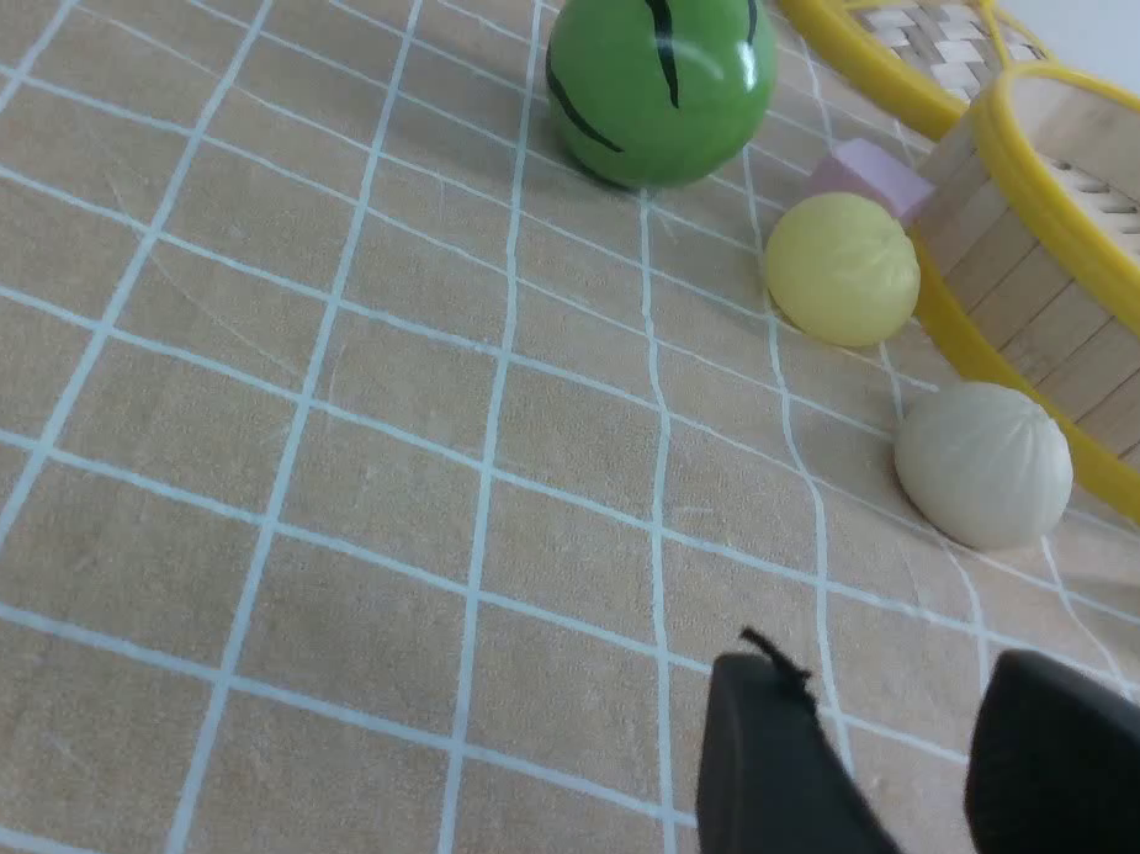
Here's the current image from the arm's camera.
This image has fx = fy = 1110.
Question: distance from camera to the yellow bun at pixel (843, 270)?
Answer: 36.0 cm

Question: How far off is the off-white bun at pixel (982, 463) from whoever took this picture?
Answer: 32.2 cm

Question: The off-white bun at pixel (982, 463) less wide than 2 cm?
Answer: no

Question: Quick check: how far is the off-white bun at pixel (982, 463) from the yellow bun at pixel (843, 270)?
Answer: 7.7 cm

